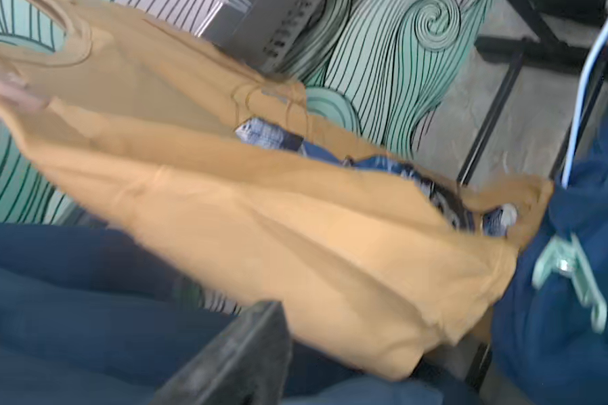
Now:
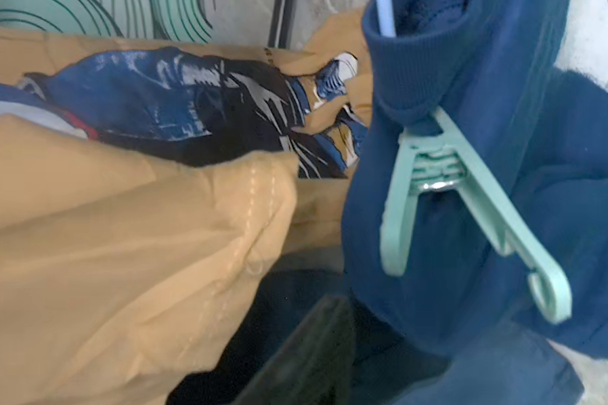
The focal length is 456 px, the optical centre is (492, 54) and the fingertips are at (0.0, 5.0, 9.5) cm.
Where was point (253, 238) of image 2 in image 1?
[494, 279]
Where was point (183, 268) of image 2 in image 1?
[464, 277]
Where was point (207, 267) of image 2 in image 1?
[472, 283]
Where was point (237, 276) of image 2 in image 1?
[482, 296]
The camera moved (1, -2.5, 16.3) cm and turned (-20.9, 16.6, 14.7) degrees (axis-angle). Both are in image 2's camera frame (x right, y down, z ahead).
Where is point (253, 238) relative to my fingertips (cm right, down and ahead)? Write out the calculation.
In image 1: (494, 279)
Lens distortion: small
Without the rotation = (494, 279) rotated by (20.9, -16.6, -14.7) degrees = (398, 110)
Parallax in x = 398 - 253 = 145 px
Pixels from centre = 398 - 492 = -94 px
Depth = (focal length * move right - pixels from centre * move ahead) / parallax = (456 * 1 - (-94) * 16.3) / 145 = (456 - (-1532.2)) / 145 = 1988.2 / 145 = 13.7 cm
Right of the camera ≈ -7.2 cm
Down from the camera ≈ 5.2 cm
From the fingertips = (right, down, depth) - fingertips = (-7.2, 5.2, 13.7) - (0.0, 5.0, 9.5) = (-7.2, 0.2, 4.2) cm
Is that point where the fingertips would close? no
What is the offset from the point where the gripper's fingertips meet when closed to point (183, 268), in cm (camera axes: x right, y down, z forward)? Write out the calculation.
In image 1: (464, 277)
Lens distortion: small
Without the rotation = (464, 277) rotated by (20.9, -16.6, -14.7) degrees = (371, 117)
Parallax in x = 371 - 183 = 188 px
Pixels from centre = 371 - 492 = -121 px
Depth = (focal length * move right - pixels from centre * move ahead) / parallax = (456 * 1 - (-121) * 16.3) / 188 = (456 - (-1972.3)) / 188 = 2428.3 / 188 = 12.9 cm
Right of the camera ≈ -8.8 cm
Down from the camera ≈ 5.7 cm
From the fingertips = (right, down, depth) - fingertips = (-8.8, 5.7, 12.9) - (0.0, 5.0, 9.5) = (-8.8, 0.7, 3.4) cm
Is that point where the fingertips would close? no
